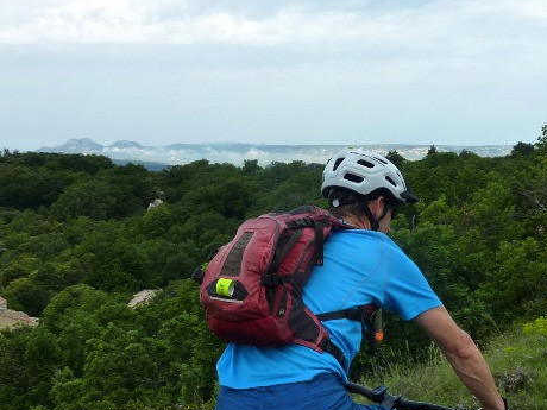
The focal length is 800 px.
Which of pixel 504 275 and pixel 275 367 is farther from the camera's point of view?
pixel 504 275

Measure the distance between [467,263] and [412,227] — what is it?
1.58 metres

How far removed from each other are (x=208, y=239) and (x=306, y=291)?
223 feet

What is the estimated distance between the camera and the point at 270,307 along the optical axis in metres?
2.27

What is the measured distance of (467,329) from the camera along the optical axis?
11.9 meters

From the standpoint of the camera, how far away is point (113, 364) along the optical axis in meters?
21.5

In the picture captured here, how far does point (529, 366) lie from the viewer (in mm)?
6346

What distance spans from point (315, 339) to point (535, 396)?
3715mm

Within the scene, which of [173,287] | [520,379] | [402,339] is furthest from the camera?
[173,287]

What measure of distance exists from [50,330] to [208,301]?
26489mm

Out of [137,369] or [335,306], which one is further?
[137,369]

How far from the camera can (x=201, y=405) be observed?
24.9ft

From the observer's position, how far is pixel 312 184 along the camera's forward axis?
71.3 meters

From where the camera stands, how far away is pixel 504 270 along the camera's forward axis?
43.6 ft

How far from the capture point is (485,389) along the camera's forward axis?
2590 millimetres

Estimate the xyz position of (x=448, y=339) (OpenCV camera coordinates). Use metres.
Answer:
(0.55, 0.42, 2.46)

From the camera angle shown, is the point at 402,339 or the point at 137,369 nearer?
the point at 402,339

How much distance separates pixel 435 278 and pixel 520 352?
6419mm

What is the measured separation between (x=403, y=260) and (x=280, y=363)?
514 mm

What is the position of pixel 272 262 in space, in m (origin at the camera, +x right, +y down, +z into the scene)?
(0.00, 0.17, 2.32)

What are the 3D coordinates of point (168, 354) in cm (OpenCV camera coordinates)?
(-299, 427, 2247)

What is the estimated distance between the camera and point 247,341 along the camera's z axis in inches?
90.9

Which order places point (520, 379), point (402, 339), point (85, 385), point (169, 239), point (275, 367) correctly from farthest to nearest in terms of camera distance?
point (169, 239) > point (85, 385) > point (402, 339) > point (520, 379) > point (275, 367)
